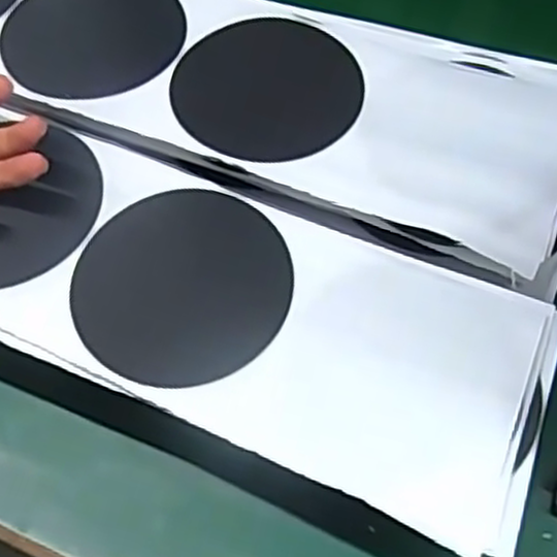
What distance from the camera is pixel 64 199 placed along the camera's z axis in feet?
1.198

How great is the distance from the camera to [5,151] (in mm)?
354

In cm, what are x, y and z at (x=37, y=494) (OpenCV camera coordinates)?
(-10.5, 9.2, 35.7)

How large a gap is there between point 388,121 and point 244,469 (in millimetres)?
172

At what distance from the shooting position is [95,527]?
35.0 cm

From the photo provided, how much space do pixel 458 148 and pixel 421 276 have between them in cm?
6.3

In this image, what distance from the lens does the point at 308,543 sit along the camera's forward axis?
1.114 ft

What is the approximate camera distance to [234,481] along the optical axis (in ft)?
1.154

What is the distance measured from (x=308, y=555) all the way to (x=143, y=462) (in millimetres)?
82

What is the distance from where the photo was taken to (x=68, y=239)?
13.94 inches

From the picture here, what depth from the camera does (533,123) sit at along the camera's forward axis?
358 millimetres

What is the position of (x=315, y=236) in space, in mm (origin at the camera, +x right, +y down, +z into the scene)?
(17, -20, 359)

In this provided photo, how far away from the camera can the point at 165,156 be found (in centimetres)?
37.4

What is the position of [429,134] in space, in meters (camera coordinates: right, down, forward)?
(0.072, -0.069, 0.356)

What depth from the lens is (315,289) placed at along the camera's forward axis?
1.120 ft

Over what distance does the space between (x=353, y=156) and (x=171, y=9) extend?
0.460ft

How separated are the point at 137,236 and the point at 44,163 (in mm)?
53

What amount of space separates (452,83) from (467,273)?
10.1cm
